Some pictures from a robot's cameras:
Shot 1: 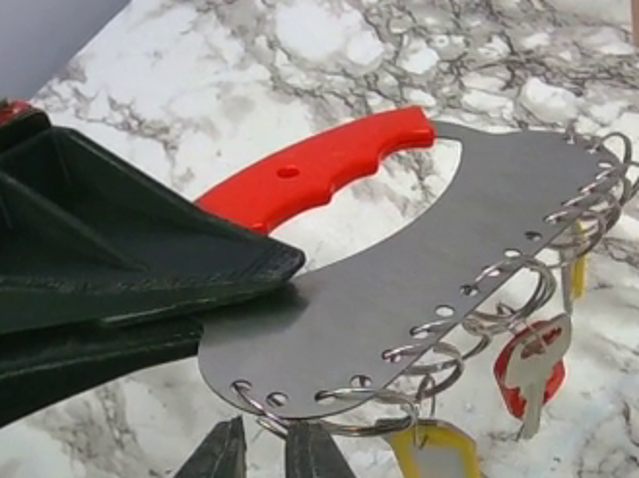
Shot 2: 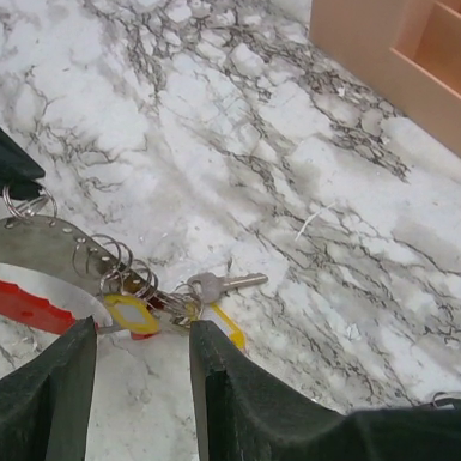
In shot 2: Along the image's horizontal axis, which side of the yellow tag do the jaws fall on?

right

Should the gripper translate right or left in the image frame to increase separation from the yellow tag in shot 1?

left

